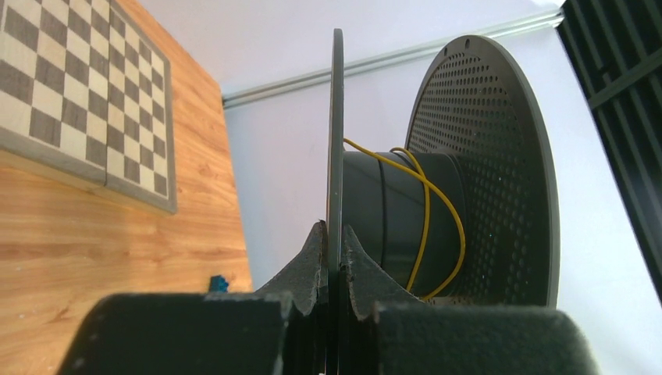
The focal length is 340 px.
> Next: depth of the spot at (638,164) minus depth of the spot at (254,107). Measure in cm. Round it. Format: JSON
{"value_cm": 119}
> In terms of depth, which comes first from the camera: the spot at (23,144) or the spot at (537,118)? Format: JSON
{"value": "spot at (537,118)"}
> Please compute the straight-line distance between the spot at (236,19) and the spot at (642,100). Measure in cm. Round it. Format: JSON
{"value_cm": 249}
> The spot at (23,144) to the spot at (537,118), how far in cm? Round it. Format: JSON
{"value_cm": 39}
